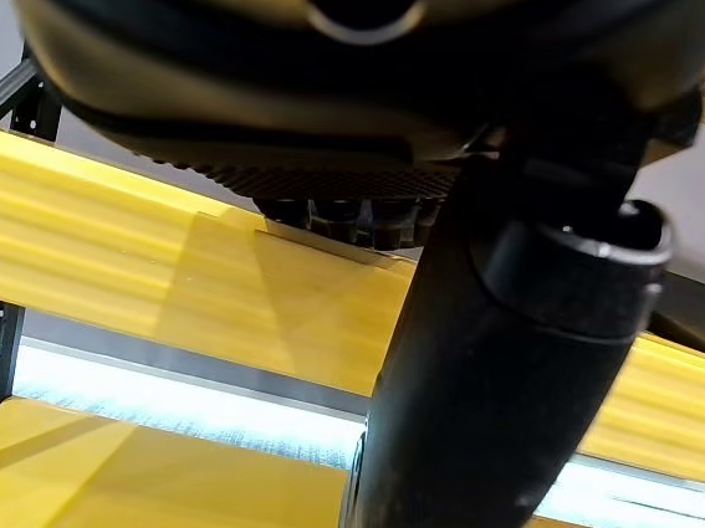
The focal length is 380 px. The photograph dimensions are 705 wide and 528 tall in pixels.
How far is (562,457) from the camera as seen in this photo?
6.1 cm

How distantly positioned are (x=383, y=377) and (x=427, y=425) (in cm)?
1.5

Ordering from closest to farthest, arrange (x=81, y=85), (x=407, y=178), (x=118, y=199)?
(x=81, y=85)
(x=407, y=178)
(x=118, y=199)

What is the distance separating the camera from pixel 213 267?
11.1 cm

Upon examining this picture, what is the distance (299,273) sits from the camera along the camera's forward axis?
11.0 centimetres

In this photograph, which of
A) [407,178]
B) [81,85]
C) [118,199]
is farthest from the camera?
[118,199]

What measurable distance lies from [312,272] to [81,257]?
6.7 centimetres

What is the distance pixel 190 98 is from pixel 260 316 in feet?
0.23

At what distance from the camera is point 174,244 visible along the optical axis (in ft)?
0.36

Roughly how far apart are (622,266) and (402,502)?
5.9 cm

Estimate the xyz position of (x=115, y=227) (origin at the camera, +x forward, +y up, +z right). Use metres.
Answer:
(0.109, 0.010, -0.067)

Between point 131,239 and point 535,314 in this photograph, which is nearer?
point 535,314

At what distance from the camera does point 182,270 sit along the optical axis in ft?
0.37

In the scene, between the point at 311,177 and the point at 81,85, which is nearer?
the point at 81,85

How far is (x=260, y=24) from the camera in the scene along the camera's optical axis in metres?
0.05

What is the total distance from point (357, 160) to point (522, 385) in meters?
0.05

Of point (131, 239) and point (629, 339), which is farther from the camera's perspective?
point (131, 239)

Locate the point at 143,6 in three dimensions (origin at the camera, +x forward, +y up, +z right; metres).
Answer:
(0.044, 0.029, -0.023)

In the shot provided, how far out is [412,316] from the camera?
0.236ft

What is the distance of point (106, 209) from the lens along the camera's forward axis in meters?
0.11

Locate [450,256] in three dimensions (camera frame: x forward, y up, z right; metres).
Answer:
(0.063, 0.001, 0.017)

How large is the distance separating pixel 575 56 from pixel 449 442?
0.204 ft

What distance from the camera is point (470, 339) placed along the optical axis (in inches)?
2.36
